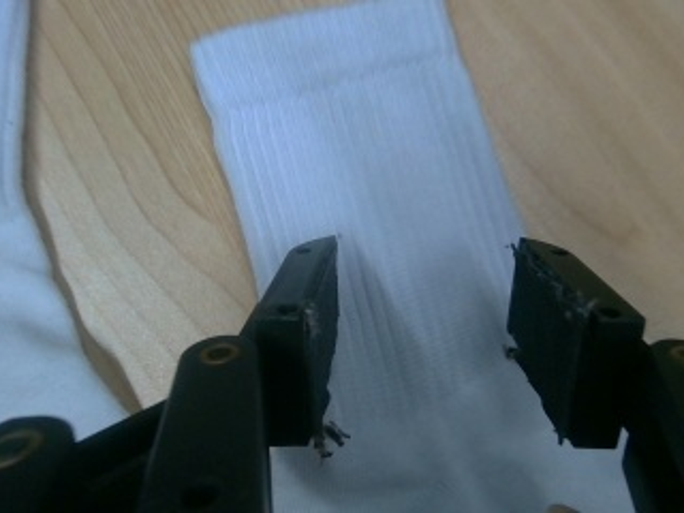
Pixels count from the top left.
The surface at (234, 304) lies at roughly 0.119 m from the camera.
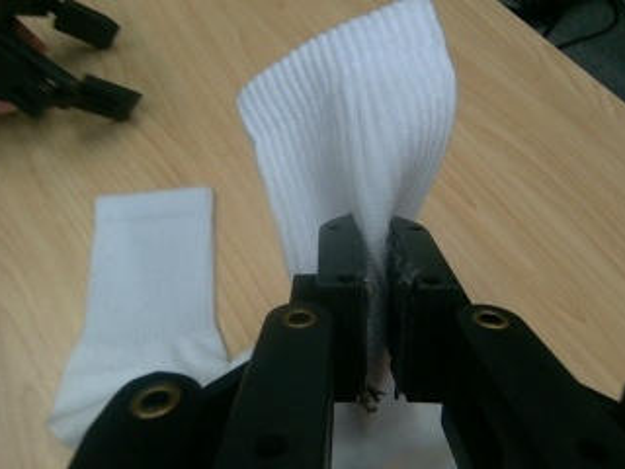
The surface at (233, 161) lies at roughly 0.299 m from the camera.
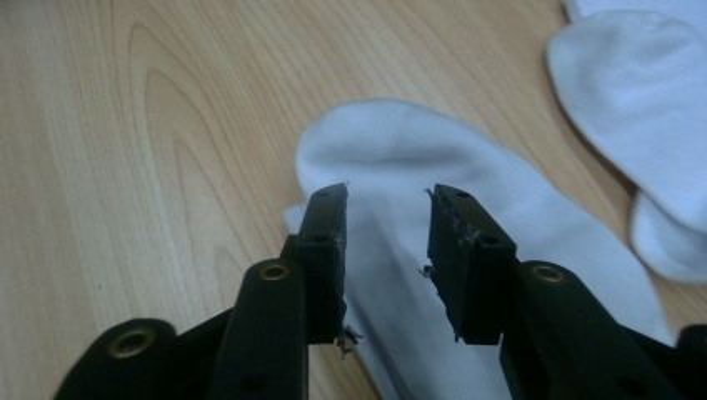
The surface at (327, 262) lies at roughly 0.073 m from the camera.
